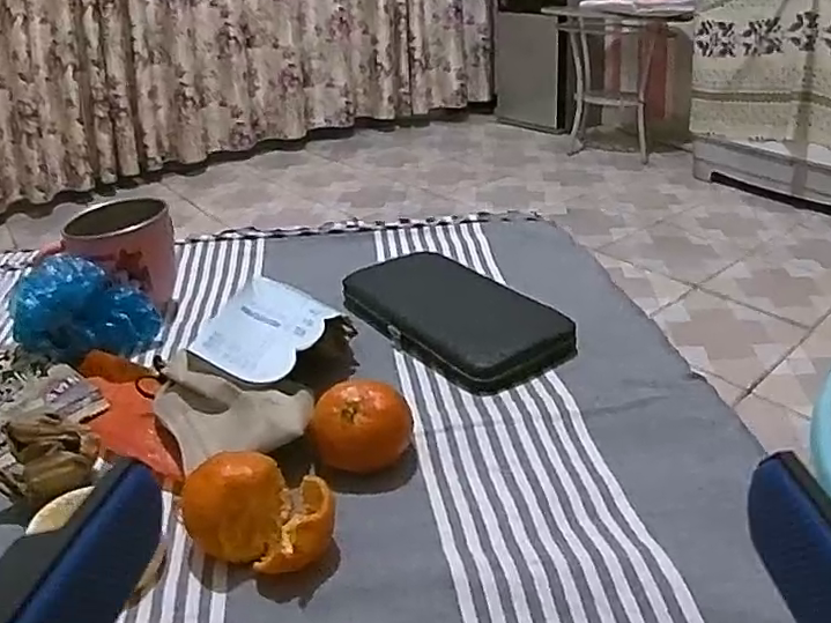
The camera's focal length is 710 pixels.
Query: If the robot picked up the half-peeled orange at (x=252, y=509), which way would it have to carry it in the image to reach the paper slip, down or up?
(a) up
(b) down
Result: (a) up
Query: Is the whole orange at (x=357, y=420) too wide to grasp if the fingers open to 100 millimetres?
(a) Yes
(b) No
Result: (b) No
